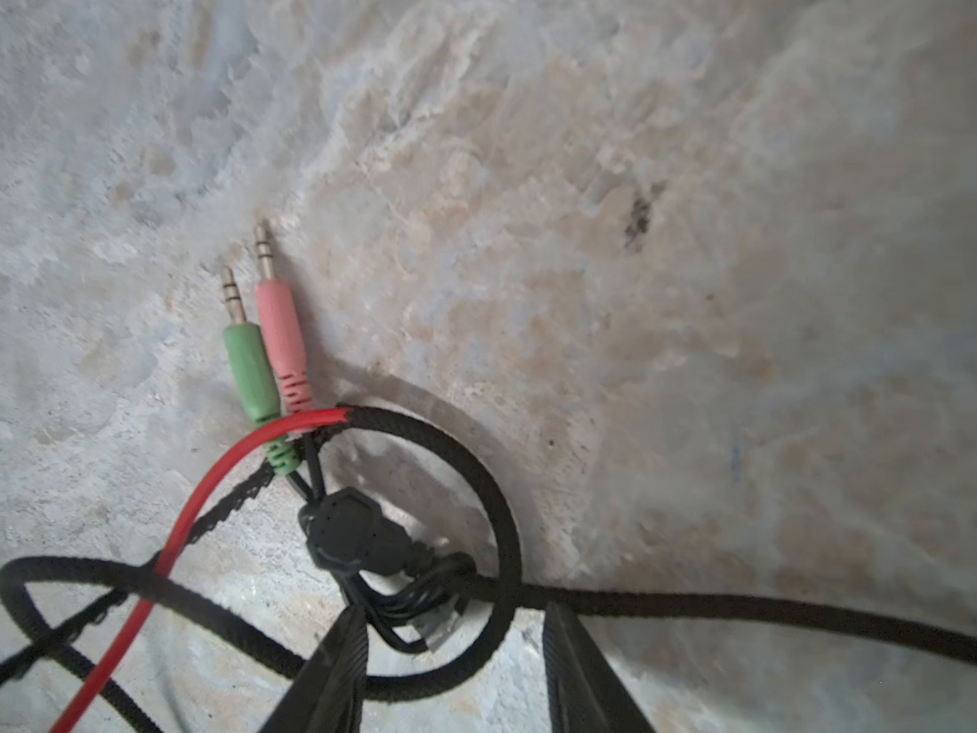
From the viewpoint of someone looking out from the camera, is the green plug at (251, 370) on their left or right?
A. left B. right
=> A
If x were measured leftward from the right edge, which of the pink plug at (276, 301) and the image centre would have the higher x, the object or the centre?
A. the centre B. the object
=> B
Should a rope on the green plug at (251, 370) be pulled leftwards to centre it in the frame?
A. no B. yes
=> A
